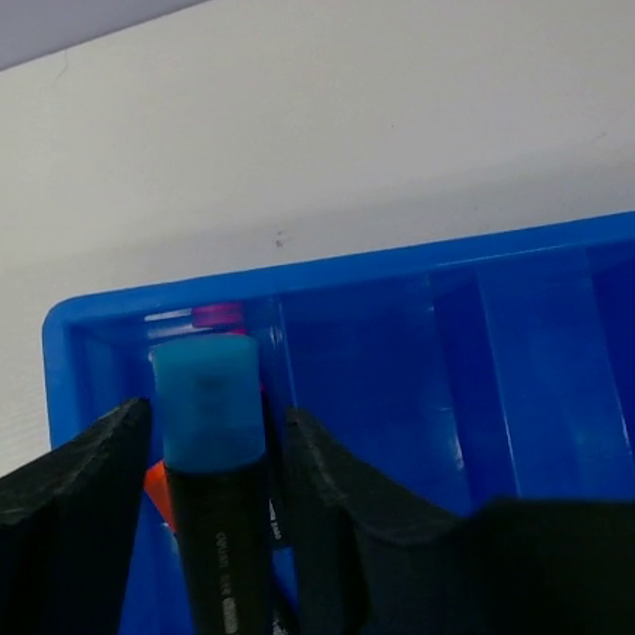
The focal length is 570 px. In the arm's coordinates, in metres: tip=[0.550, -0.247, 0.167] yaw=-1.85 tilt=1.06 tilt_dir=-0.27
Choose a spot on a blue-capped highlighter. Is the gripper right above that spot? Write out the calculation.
Blue-capped highlighter: at (208, 396)
Where the gripper would land: (212, 415)
Gap right in the image: about -0.001 m
Gap up in the image: about 0.005 m
Image right, in the arm's axes = (cos(yaw), sin(yaw)) = (cos(-1.85), sin(-1.85)) = (-0.276, -0.961)
Image up, in the arm's axes = (-sin(yaw), cos(yaw)) = (0.961, -0.276)
Move = gap right * image right + gap up * image up = -0.001 * (-0.276, -0.961) + 0.005 * (0.961, -0.276) = (0.005, 0.000) m
Target = tip + move = (0.550, -0.247) + (0.005, 0.000) = (0.555, -0.247) m
Length of the move = sqrt(0.005^2 + 0.000^2) = 0.005 m
Lined up (within 0.02 m)? 0.005 < 0.02, so yes
